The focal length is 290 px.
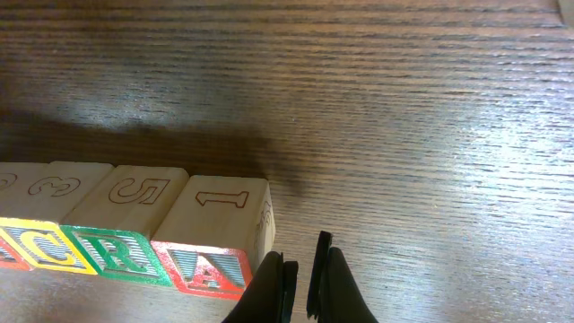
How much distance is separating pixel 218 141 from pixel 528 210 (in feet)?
0.341

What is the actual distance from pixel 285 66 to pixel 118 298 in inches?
7.75

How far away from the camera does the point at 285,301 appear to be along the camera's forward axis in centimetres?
8.1

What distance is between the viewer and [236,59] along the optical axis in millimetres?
79

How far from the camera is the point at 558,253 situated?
0.103m

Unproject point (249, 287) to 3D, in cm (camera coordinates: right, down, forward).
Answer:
(-0.8, 2.9, 6.6)

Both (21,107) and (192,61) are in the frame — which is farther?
(21,107)

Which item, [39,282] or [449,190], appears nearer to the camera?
[449,190]

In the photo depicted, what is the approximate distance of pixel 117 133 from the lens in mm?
102

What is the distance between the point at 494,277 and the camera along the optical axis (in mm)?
116

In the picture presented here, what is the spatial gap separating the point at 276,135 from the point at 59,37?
69 millimetres

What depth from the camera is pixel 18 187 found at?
0.337 ft

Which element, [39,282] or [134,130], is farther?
[39,282]

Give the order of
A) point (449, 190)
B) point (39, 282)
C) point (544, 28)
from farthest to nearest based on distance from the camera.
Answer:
point (39, 282) → point (449, 190) → point (544, 28)

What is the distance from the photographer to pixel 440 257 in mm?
115

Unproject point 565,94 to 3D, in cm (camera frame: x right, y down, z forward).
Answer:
(6.9, -1.6, 7.1)

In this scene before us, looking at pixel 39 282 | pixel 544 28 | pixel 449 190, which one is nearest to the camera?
pixel 544 28

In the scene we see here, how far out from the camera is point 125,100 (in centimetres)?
9.3

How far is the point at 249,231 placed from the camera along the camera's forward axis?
0.085m

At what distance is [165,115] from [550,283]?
6.19 inches

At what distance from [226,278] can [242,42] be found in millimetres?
69

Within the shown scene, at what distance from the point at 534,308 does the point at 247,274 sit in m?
0.128

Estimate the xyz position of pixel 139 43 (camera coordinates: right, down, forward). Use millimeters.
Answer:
(-41, -33, 81)
